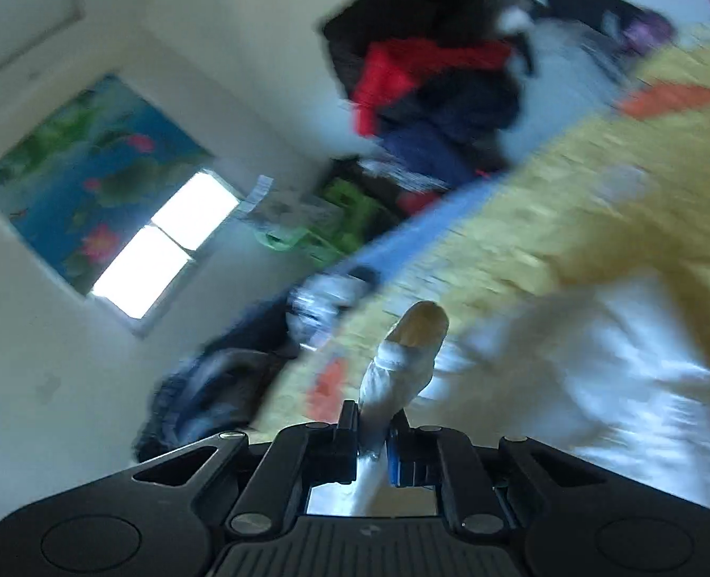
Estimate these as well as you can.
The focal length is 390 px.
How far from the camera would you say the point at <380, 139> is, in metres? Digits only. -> 1.54
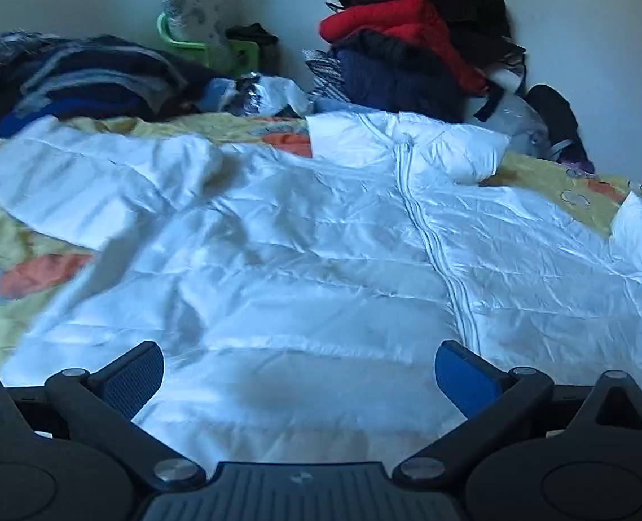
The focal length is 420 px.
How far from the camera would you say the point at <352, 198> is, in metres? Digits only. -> 0.41
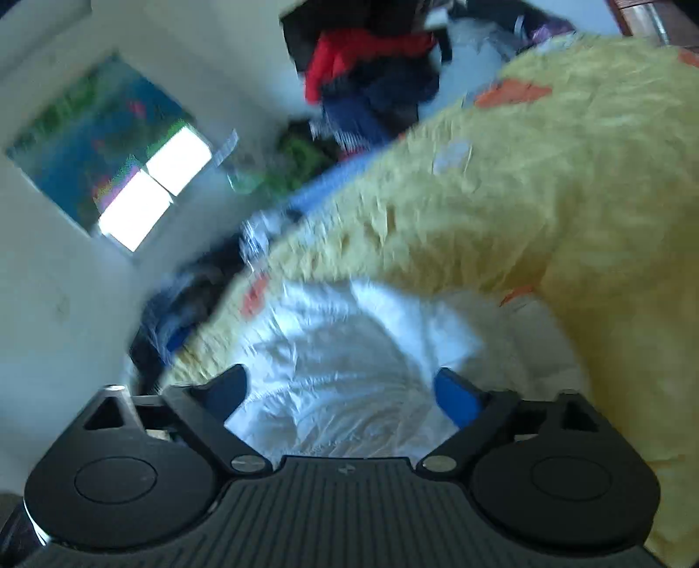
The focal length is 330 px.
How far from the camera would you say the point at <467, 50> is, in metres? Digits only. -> 1.05
